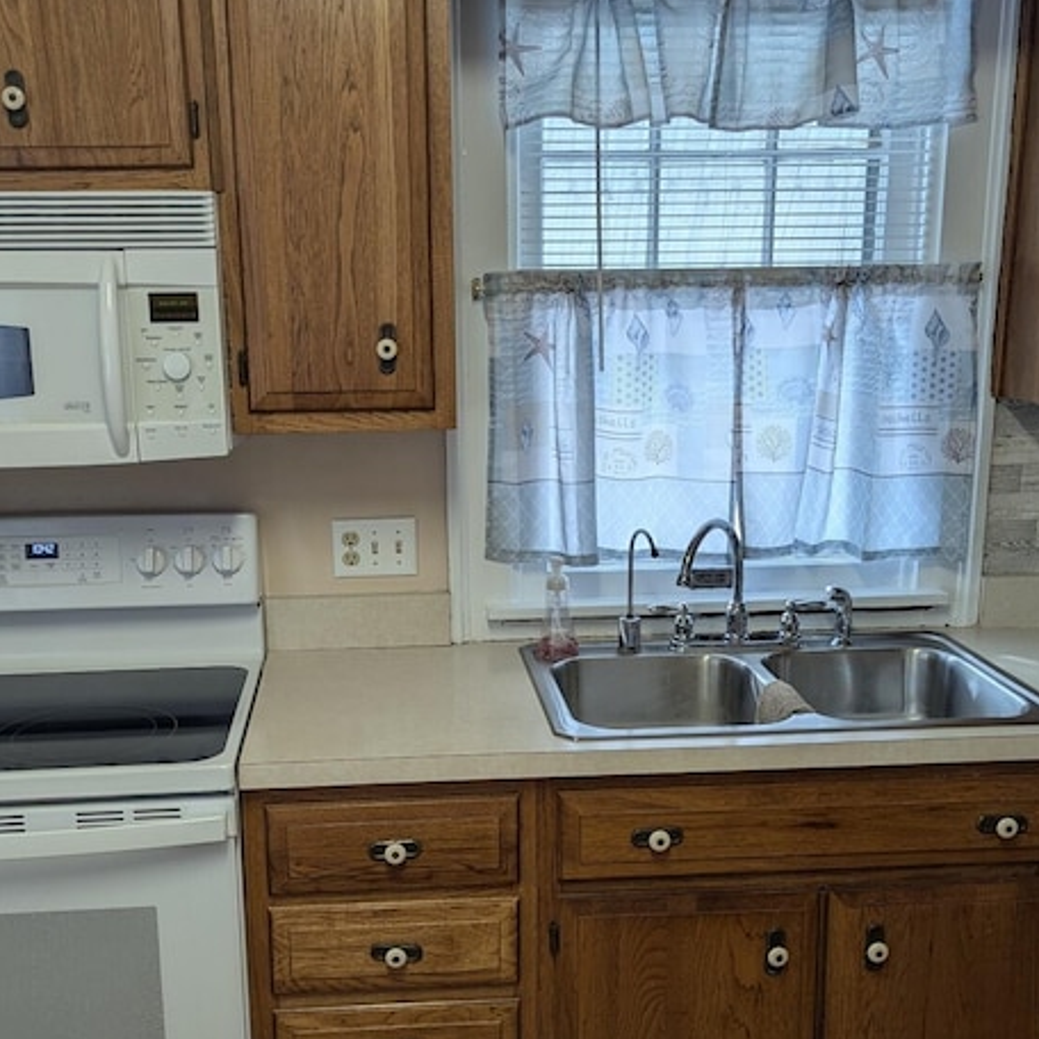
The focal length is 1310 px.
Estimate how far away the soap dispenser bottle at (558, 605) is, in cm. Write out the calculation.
Endpoints: (558, 558), (558, 661)
True span ≈ 18.6 cm
Span in the image = 661 − 558 = 103 px
Distance from the camera = focal length × true span / span in the image = 1310 × 18.6 / 103 = 236.6 cm
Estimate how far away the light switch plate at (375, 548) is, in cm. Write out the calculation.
Endpoints: (331, 547), (418, 547)
True span ≈ 15.9 cm
Span in the image = 418 − 331 = 87 px
Distance from the camera = focal length × true span / span in the image = 1310 × 15.9 / 87 = 239.4 cm
